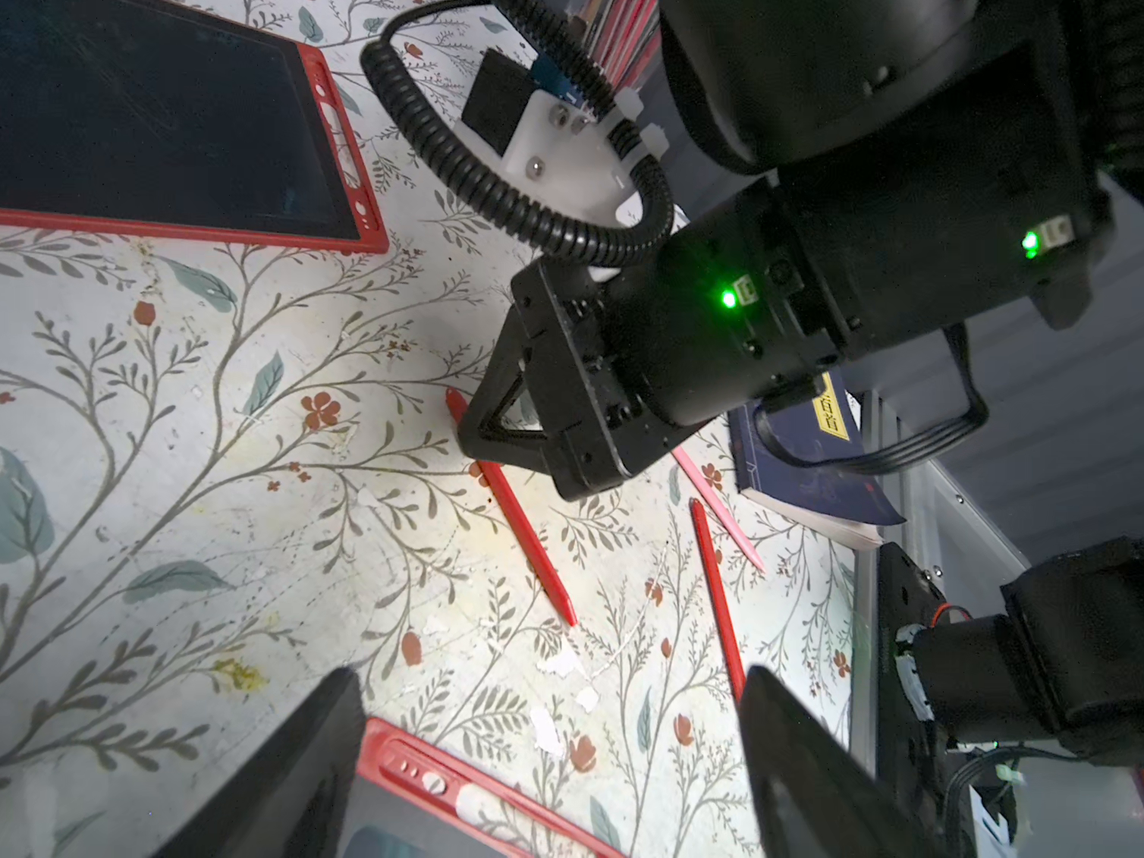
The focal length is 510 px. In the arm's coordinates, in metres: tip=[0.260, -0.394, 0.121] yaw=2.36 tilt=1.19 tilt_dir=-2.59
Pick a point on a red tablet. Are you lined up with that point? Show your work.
Red tablet: pixel (29, 94)
Spot straight below the gripper: (384, 746)
Error right in the picture ≈ -0.181 m
Error up in the picture ≈ 0.191 m
Picture right, in the arm's axes = (cos(yaw), sin(yaw)) = (cos(2.36), sin(2.36)) = (-0.710, 0.704)
Picture up, in the arm's axes = (-sin(yaw), cos(yaw)) = (-0.704, -0.710)
Move = error right × picture right + error up × picture up = -0.181 × (-0.710, 0.704) + 0.191 × (-0.704, -0.710) = (-0.006, -0.263) m
Goal = tip + move = (0.260, -0.394) + (-0.006, -0.263) = (0.254, -0.657) m
Distance to move = √((-0.006)² + (-0.263)²) = 0.263 m
Lined up (within 0.02 m)? 0.263 ≥ 0.02, so no
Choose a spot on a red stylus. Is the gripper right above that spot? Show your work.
Red stylus: pixel (560, 590)
Spot straight below the gripper: (384, 746)
Error right in the picture ≈ 0.066 m
Error up in the picture ≈ 0.058 m
Picture right, in the arm's axes = (cos(yaw), sin(yaw)) = (cos(2.36), sin(2.36)) = (-0.710, 0.704)
Picture up, in the arm's axes = (-sin(yaw), cos(yaw)) = (-0.704, -0.710)
Move = error right × picture right + error up × picture up = 0.066 × (-0.710, 0.704) + 0.058 × (-0.704, -0.710) = (-0.088, 0.005) m
Goal = tip + move = (0.260, -0.394) + (-0.088, 0.005) = (0.172, -0.389) m
Distance to move = √((-0.088)² + 0.005²) = 0.088 m
Lined up (within 0.02 m)? 0.088 ≥ 0.02, so no
